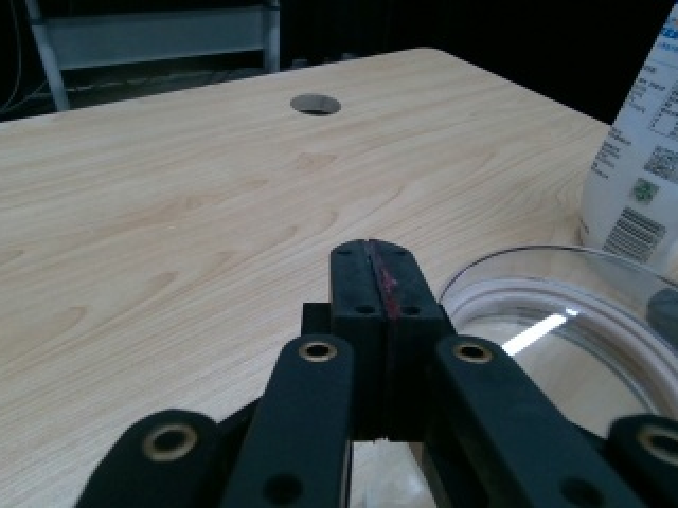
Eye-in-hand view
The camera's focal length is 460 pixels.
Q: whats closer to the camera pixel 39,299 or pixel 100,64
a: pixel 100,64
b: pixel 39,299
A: b
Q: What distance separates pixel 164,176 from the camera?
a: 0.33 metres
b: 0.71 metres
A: a
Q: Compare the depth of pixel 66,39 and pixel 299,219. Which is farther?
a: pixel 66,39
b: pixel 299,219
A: a
